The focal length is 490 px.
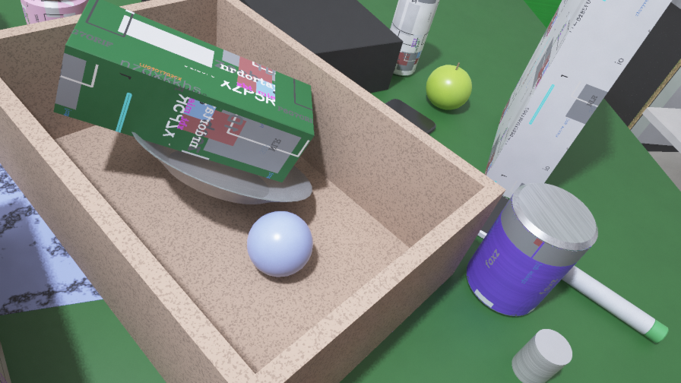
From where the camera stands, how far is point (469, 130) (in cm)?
65.7

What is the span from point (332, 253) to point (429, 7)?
0.372 meters

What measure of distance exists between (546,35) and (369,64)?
0.219 metres

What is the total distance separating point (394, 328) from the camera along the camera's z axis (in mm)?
418

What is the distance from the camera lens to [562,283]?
19.58 inches

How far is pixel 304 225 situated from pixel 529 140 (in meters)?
0.268

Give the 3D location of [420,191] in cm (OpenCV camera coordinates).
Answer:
(7.3, 0.0, 44.2)

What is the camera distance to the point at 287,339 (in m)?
0.392

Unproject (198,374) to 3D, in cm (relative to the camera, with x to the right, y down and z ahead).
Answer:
(-8.1, 10.4, 27.8)

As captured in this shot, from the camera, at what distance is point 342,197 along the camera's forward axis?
51.5cm

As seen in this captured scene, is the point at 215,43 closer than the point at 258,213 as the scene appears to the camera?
No

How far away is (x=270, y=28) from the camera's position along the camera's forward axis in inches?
19.62

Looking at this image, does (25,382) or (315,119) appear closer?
(25,382)

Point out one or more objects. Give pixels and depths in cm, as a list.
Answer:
- marker [616,305]: 47.1 cm
- box [182,93]: 38.5 cm
- ball [280,244]: 39.4 cm
- can [530,248]: 39.2 cm

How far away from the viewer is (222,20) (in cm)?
54.2

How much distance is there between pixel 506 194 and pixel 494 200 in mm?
203

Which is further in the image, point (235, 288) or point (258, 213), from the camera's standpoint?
point (258, 213)

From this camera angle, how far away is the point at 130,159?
493 millimetres
